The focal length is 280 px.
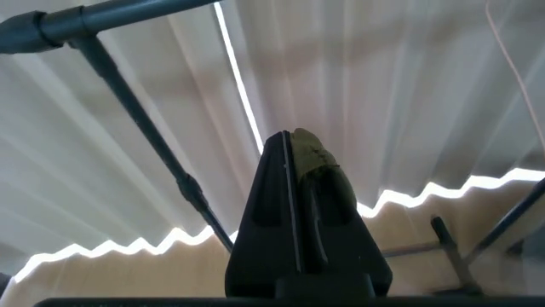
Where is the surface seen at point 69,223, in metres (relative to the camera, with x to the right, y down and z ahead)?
(-0.831, 0.304, 1.124)

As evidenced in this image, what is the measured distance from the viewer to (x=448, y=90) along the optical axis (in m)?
0.76

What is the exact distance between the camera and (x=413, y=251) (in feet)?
3.53

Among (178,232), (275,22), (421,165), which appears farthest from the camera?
(178,232)

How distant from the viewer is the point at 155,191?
3.206 feet

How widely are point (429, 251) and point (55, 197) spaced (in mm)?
1416

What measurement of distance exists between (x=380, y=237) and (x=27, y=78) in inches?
49.21

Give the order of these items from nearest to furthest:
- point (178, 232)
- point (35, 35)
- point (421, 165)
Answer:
point (35, 35), point (421, 165), point (178, 232)

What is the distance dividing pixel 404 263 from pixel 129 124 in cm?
108.5

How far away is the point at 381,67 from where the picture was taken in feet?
2.24

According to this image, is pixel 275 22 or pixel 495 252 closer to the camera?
pixel 275 22

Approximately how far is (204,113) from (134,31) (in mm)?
265

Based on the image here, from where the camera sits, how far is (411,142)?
0.92 meters

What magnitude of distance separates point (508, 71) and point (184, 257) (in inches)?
52.78

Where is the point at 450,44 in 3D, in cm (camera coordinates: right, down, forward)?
(43.3, -25.5, 66.2)

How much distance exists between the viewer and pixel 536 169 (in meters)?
1.12

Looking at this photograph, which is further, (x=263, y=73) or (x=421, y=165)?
(x=421, y=165)

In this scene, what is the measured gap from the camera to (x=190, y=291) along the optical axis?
112.9 centimetres

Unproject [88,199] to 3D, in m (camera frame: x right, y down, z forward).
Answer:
(-0.662, 0.178, 0.996)

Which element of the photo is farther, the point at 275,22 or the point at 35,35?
the point at 275,22

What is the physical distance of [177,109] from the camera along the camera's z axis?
2.386ft

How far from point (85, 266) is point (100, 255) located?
80mm

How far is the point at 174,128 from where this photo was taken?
75.8 centimetres
